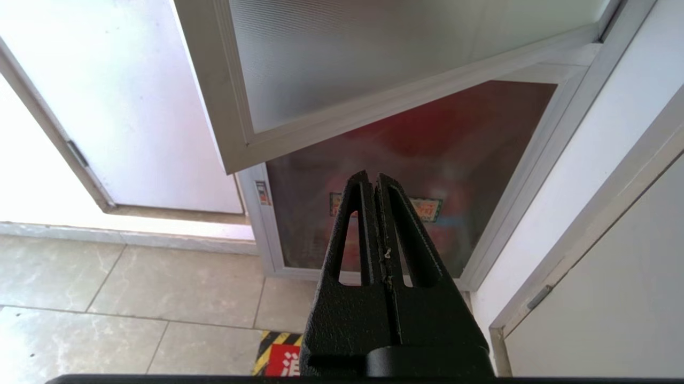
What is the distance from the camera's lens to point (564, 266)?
0.730 meters

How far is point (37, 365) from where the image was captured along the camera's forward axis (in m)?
1.105

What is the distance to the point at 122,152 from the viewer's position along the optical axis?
110.6 centimetres

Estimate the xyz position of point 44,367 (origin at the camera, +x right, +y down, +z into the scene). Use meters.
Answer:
(-0.959, 0.554, 1.101)

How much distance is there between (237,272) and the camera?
136.2cm

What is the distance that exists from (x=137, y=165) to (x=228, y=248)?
45.8 centimetres

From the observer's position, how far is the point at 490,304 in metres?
1.021

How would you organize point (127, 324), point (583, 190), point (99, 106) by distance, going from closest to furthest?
point (583, 190) → point (99, 106) → point (127, 324)

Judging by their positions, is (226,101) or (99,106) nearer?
(226,101)

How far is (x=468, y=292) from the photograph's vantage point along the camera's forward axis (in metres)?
1.170

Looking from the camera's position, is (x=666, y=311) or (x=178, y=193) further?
(x=178, y=193)

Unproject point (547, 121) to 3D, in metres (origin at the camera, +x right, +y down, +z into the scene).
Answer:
(0.391, -0.140, 0.663)

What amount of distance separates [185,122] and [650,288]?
1.104 metres

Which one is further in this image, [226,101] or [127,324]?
[127,324]

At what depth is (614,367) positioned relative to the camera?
58.3 centimetres

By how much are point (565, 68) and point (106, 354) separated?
1.478m

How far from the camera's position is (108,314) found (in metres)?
1.219

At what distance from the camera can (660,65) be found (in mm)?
493

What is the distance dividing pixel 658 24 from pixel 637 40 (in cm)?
3.7

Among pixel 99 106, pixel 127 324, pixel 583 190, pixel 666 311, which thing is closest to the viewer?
pixel 666 311

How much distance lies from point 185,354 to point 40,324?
1.738ft

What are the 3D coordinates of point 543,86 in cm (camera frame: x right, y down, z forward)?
(35.8, -19.3, 61.8)

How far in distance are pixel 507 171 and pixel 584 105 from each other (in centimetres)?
19.3
